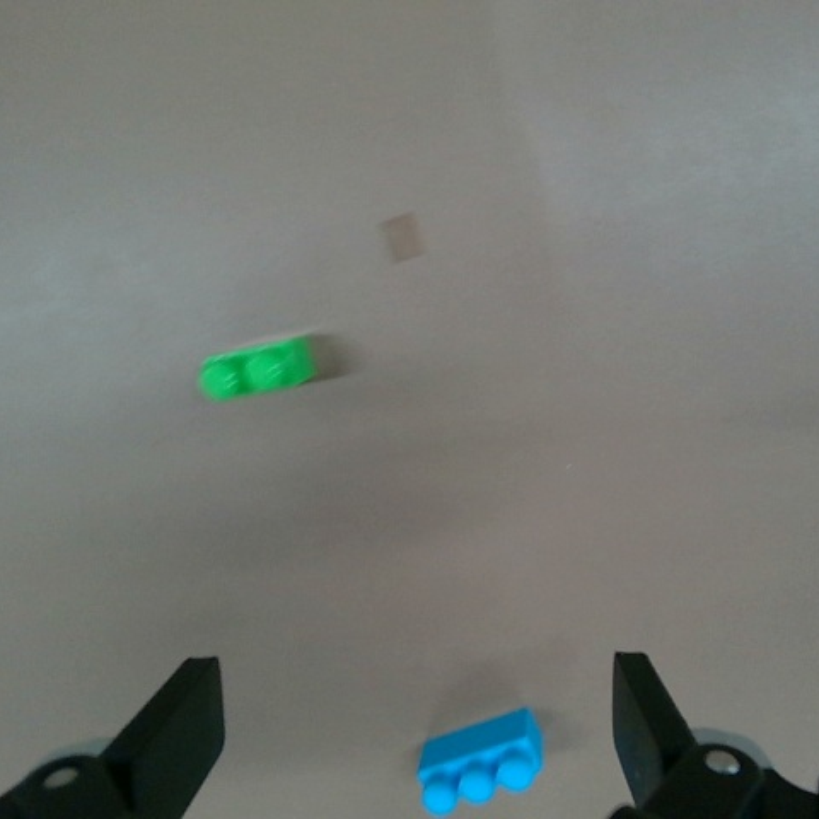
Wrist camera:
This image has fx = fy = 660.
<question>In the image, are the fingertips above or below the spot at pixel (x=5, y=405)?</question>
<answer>Below.</answer>
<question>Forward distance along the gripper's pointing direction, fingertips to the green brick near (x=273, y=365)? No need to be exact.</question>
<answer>11 inches.</answer>
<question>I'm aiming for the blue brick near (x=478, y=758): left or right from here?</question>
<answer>Right.</answer>
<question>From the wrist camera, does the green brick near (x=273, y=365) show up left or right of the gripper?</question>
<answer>Left.</answer>
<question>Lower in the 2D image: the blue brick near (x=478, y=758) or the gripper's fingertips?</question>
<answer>The blue brick near (x=478, y=758).</answer>
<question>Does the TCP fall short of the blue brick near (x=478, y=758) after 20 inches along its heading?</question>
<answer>No.</answer>
